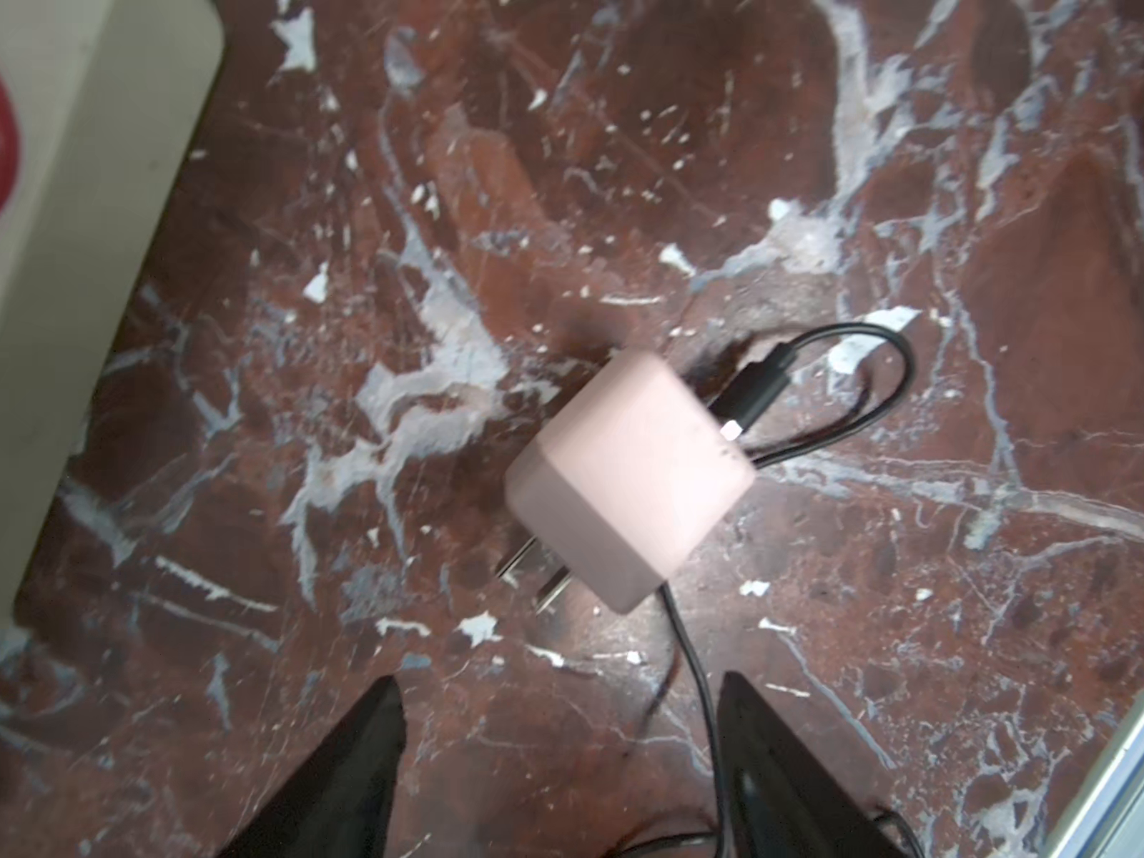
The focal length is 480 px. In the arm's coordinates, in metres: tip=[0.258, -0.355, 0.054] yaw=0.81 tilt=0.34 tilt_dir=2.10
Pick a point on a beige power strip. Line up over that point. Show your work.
Beige power strip: pixel (8, 302)
Spot straight below the gripper: (540, 593)
Error right in the image ≈ -0.098 m
Error up in the image ≈ 0.072 m
Image right, in the arm's axes = (cos(yaw), sin(yaw)) = (cos(0.81), sin(0.81)) = (0.689, 0.724)
Image up, in the arm's axes = (-sin(yaw), cos(yaw)) = (-0.724, 0.689)
Move = error right * image right + error up * image up = -0.098 * (0.689, 0.724) + 0.072 * (-0.724, 0.689) = (-0.120, -0.021) m
Target = tip + move = (0.258, -0.355) + (-0.120, -0.021) = (0.138, -0.376) m
Length of the move = sqrt((-0.120)^2 + (-0.021)^2) = 0.122 m
Lined up before moving (within 0.02 m)? 0.122 >= 0.02, so no
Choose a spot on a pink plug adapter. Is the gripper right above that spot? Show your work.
Pink plug adapter: pixel (627, 477)
Spot straight below the gripper: (540, 593)
Error right in the image ≈ 0.017 m
Error up in the image ≈ 0.037 m
Image right, in the arm's axes = (cos(yaw), sin(yaw)) = (cos(0.81), sin(0.81)) = (0.689, 0.724)
Image up, in the arm's axes = (-sin(yaw), cos(yaw)) = (-0.724, 0.689)
Move = error right * image right + error up * image up = 0.017 * (0.689, 0.724) + 0.037 * (-0.724, 0.689) = (-0.015, 0.038) m
Target = tip + move = (0.258, -0.355) + (-0.015, 0.038) = (0.243, -0.317) m
Length of the move = sqrt((-0.015)^2 + 0.038^2) = 0.041 m
Lined up (within 0.02 m)? 0.041 >= 0.02, so no
